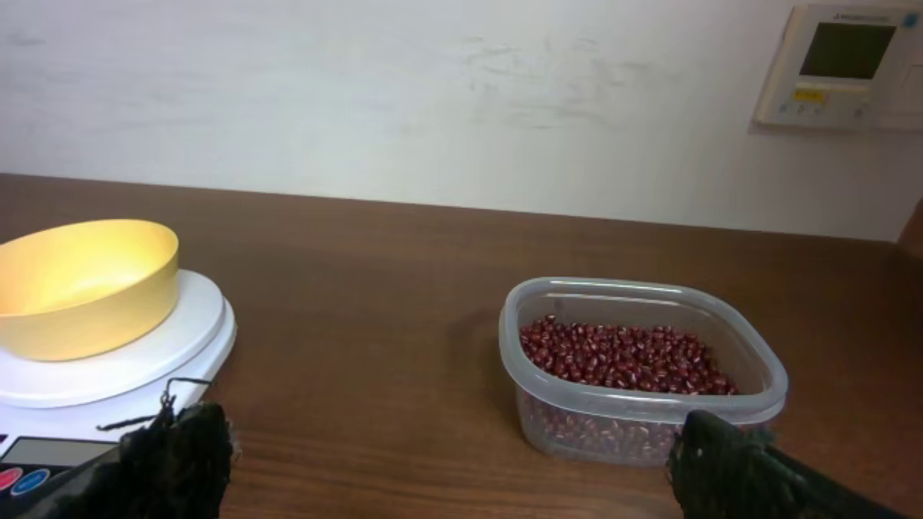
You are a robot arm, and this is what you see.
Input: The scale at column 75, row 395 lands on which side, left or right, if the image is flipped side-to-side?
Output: right
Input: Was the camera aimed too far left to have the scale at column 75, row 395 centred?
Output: no
